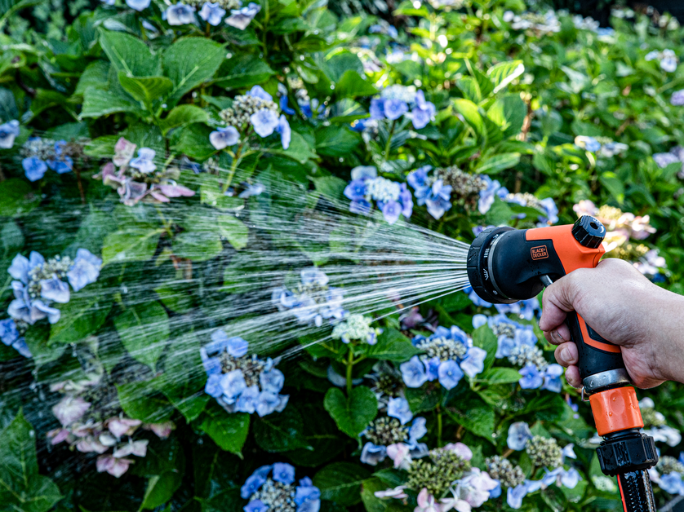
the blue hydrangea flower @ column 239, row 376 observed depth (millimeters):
713
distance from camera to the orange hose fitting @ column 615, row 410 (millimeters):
606
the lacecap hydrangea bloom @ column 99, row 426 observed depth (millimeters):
745
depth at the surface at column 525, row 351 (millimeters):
795
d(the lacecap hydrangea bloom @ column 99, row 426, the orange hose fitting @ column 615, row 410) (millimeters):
483
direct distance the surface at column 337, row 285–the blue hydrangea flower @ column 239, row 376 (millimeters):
130
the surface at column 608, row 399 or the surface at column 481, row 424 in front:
surface at column 608, row 399
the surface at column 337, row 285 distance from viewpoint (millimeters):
763
